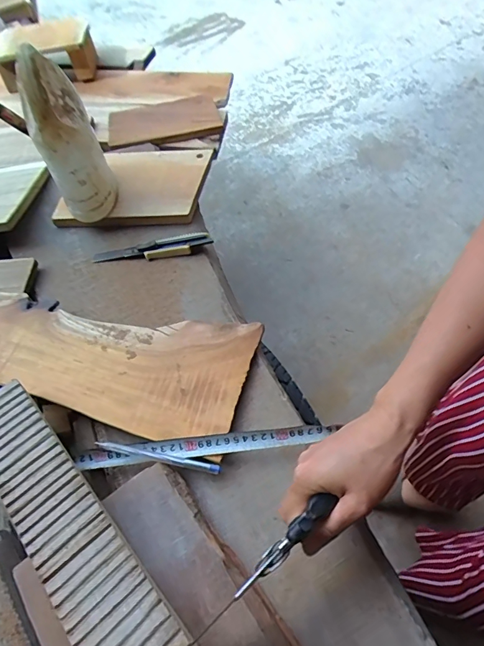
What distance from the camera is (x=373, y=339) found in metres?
1.288

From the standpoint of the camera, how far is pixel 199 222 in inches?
26.99

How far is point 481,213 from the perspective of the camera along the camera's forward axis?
4.985 ft

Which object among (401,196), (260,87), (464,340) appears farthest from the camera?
(260,87)

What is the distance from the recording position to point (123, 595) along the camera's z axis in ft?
1.106

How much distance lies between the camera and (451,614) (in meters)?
0.551

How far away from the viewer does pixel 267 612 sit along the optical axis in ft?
1.199

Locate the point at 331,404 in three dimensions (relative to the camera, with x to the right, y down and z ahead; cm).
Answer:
(25.8, 23.5, 119.8)

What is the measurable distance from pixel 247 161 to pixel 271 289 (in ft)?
2.244

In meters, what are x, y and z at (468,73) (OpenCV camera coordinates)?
(1.116, -1.232, 2.057)

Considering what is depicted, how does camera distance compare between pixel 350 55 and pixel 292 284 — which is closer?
pixel 292 284

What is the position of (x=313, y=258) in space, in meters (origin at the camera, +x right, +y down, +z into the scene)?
(0.251, -0.227, 1.470)

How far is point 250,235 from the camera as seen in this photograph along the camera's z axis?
5.002ft

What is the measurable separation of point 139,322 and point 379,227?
1158 millimetres

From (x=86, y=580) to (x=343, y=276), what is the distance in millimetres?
1214

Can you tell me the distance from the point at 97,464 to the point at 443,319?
14.64 inches

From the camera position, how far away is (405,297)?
4.415 feet

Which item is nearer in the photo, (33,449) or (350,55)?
(33,449)

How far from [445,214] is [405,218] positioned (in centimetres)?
15.2

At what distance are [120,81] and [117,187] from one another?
0.535 meters

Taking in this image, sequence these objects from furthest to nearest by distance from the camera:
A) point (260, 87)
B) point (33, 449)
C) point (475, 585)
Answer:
point (260, 87), point (475, 585), point (33, 449)

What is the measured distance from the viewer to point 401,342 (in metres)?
1.282

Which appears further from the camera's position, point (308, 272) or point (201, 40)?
point (201, 40)
